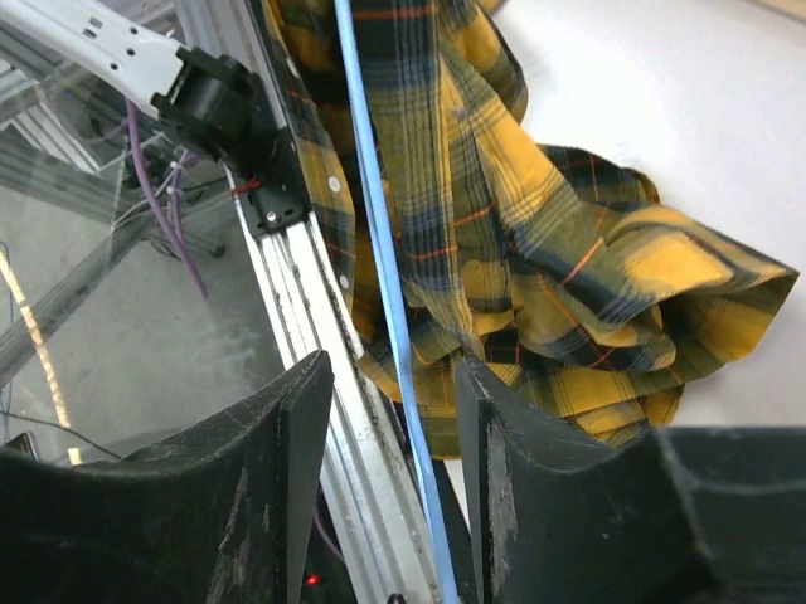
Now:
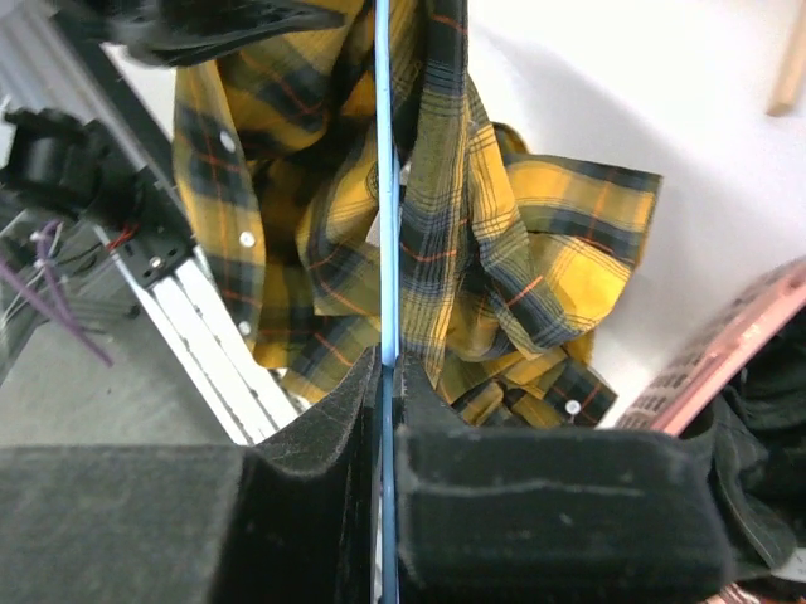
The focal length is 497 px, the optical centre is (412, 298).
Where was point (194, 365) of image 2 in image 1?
[278, 320]
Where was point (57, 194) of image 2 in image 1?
[210, 133]
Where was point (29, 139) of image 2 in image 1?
[200, 77]
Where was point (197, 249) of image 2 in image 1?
[311, 215]
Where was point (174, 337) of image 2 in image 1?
[268, 290]
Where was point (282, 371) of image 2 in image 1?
[360, 350]
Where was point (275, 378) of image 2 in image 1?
[349, 355]
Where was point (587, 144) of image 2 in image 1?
[723, 213]
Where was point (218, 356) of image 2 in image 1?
[303, 318]
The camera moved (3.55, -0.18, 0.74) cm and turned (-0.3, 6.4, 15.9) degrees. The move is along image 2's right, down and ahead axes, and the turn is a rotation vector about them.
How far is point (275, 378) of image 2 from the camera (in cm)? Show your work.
Same point in image 1: (349, 355)
Lens distortion: small
Without the rotation = (349, 355) rotated by (0.3, -6.4, -15.9) degrees = (311, 377)
Shift in x = 311 - 275 = 36 px
Pixels from centre = 311 - 412 = -101 px
Depth = (focal length * move right - pixels from centre * move ahead) / shift = (497 * 3.55 - (-101) * 0.74) / 36 = (1764.35 - (-74.74)) / 36 = 1839.09 / 36 = 51.1 cm
